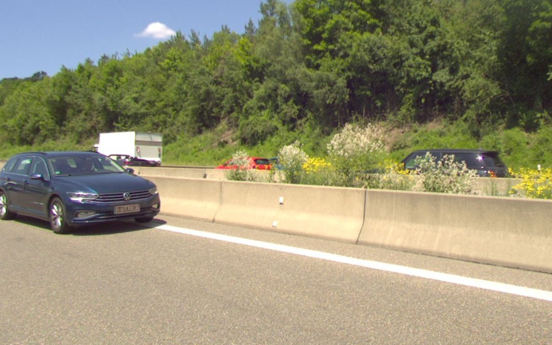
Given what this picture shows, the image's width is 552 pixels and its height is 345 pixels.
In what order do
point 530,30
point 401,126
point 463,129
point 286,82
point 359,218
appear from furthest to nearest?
point 286,82, point 401,126, point 463,129, point 530,30, point 359,218

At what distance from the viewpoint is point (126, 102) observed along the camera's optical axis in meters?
67.8

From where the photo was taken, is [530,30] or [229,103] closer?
[530,30]

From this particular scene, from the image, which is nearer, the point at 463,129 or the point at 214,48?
the point at 463,129

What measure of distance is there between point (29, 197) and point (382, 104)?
121 ft

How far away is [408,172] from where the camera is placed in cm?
814

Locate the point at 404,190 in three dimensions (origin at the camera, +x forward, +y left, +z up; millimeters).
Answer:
(8098, -2119, -288)

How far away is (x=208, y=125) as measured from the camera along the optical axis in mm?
59940

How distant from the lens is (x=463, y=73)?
117ft

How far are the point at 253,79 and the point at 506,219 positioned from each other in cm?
4897

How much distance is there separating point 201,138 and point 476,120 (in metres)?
33.2

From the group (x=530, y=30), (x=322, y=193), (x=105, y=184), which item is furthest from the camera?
(x=530, y=30)

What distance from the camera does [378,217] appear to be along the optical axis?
24.2ft

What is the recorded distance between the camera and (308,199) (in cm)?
834

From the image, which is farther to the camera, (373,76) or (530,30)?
(373,76)

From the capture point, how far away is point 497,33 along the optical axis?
36.2m

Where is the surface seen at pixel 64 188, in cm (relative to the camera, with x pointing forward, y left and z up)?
(920, 372, -26)

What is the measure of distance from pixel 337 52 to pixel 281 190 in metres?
39.3

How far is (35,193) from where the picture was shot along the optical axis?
966 cm

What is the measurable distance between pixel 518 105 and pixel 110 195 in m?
32.6

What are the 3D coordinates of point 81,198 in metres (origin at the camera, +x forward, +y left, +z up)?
(9.17, 3.43, -0.43)

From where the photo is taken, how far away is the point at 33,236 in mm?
9226

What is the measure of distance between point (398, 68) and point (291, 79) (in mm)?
10303
